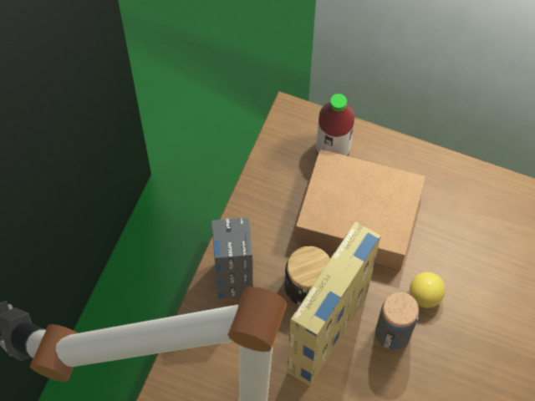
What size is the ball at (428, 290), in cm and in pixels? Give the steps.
Actual size ~ 6.3 cm
Edges: (417, 276), (438, 303)
Size in the image = sqrt((438 - 417)**2 + (303 - 276)**2) = 34 px
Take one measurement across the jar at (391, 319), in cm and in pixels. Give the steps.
Actual size ~ 6.5 cm
Edges: (379, 315), (414, 327)
Size in the image = sqrt((414 - 379)**2 + (327 - 315)**2) = 37 px
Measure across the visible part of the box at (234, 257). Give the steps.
Actual size ~ 6.4 cm
Edges: (215, 259), (251, 256)
Size in the image = sqrt((251 - 215)**2 + (259 - 256)**2) = 36 px
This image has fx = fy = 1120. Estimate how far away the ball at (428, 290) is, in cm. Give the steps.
Distance from the camera = focal length * actual size / size in the image = 1120 * 6.3 / 34 = 207.5 cm
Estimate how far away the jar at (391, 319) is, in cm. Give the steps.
Distance from the camera = focal length * actual size / size in the image = 1120 * 6.5 / 37 = 196.8 cm
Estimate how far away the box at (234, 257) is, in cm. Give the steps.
Distance from the camera = focal length * actual size / size in the image = 1120 * 6.4 / 36 = 199.1 cm
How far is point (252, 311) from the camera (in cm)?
132.8
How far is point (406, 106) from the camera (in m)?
2.666
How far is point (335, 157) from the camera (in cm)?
217.4
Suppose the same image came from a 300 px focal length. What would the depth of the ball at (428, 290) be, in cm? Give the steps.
Distance from the camera = focal length * actual size / size in the image = 300 * 6.3 / 34 = 55.6 cm
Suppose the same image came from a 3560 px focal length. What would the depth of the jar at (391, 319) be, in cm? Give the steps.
Distance from the camera = focal length * actual size / size in the image = 3560 * 6.5 / 37 = 625.4 cm
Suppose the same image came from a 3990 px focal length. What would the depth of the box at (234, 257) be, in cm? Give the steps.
Distance from the camera = focal length * actual size / size in the image = 3990 * 6.4 / 36 = 709.3 cm
